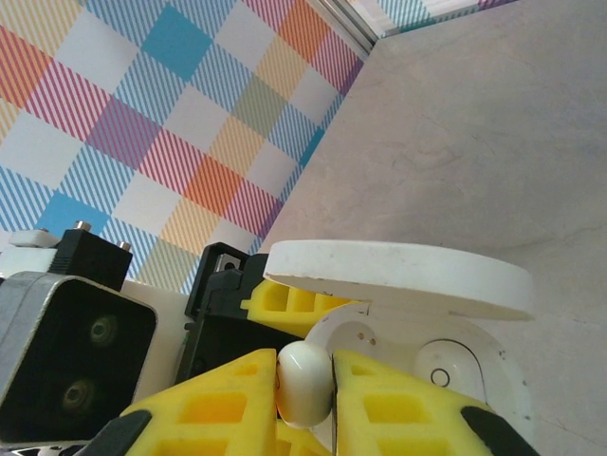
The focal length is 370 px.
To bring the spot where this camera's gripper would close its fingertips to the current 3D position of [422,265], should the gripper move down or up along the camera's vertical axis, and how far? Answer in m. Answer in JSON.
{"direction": "up", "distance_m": 0.029}

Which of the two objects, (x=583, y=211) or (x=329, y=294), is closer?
(x=329, y=294)

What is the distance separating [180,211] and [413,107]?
43.5 cm

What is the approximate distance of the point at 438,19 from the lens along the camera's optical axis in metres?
0.62

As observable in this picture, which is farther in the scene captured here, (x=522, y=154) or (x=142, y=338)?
(x=522, y=154)

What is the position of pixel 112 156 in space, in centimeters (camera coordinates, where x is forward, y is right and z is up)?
(60.8, -30.6, 12.0)

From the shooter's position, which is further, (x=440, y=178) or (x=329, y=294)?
(x=440, y=178)

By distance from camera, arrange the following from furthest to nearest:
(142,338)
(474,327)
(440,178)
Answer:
(440,178) > (142,338) > (474,327)

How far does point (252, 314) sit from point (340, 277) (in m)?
0.07

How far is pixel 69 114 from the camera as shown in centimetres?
56.6

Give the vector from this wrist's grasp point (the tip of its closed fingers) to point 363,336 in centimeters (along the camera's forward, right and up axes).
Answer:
(0.6, 1.6, 0.6)

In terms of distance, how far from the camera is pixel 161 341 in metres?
0.15

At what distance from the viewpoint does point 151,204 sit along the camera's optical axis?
0.66 m

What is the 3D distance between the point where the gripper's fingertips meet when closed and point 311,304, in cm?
3.3

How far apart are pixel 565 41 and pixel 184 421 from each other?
530mm

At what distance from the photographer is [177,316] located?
0.15m

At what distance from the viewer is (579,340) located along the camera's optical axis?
0.28m

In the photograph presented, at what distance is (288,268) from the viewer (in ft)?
0.27

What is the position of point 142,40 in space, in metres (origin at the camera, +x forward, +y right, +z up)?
(0.590, -0.250, 0.302)

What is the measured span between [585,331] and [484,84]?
0.33 metres

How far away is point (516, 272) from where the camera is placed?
64 millimetres

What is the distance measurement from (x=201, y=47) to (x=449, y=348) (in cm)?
67.7

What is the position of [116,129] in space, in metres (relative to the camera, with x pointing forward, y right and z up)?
(0.602, -0.297, 0.162)

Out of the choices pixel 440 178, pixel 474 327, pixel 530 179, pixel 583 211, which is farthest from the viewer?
pixel 440 178

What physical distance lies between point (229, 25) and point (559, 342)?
660 mm

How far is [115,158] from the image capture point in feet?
2.00

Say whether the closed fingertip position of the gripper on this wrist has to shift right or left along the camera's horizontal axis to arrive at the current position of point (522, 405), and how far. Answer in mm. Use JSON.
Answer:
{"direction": "right", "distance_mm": 45}
